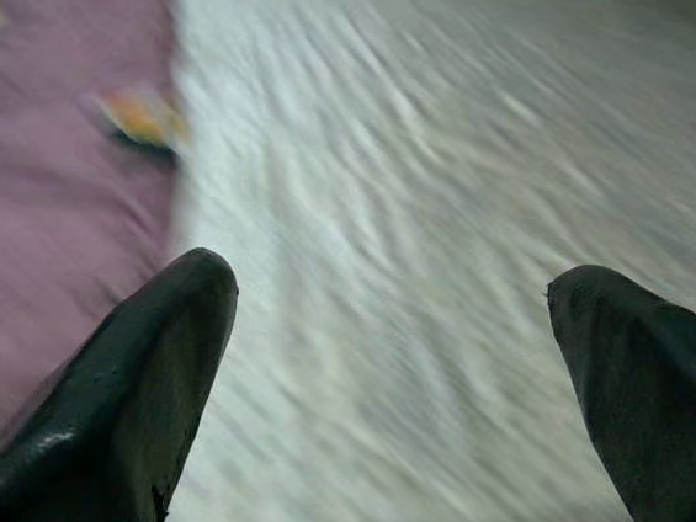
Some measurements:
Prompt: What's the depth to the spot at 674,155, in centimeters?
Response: Around 49 cm.

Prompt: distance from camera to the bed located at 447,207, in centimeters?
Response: The depth is 37 cm.

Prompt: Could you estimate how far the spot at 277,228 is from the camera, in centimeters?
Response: It's 33 cm away.

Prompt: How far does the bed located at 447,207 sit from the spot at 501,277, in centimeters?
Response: I get 8 cm.

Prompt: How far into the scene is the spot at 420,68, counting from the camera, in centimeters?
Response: The camera is 57 cm from the spot at 420,68.

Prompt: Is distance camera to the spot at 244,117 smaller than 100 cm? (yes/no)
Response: Yes

